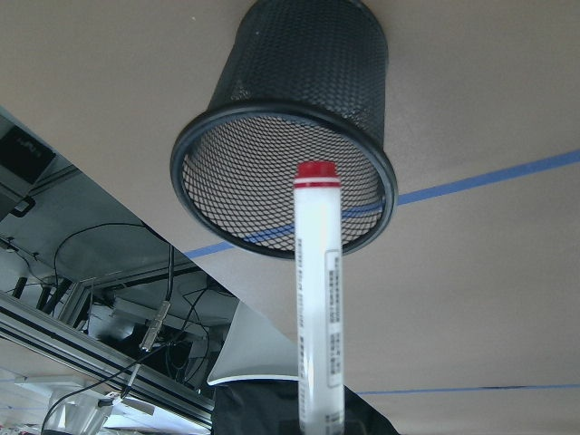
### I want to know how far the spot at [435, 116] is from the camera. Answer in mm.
254 millimetres.

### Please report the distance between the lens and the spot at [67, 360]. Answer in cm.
94.0 centimetres.

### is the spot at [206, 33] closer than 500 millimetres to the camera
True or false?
True.

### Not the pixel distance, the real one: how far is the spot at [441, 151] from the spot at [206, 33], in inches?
6.4 inches.

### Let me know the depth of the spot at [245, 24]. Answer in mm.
211 millimetres.

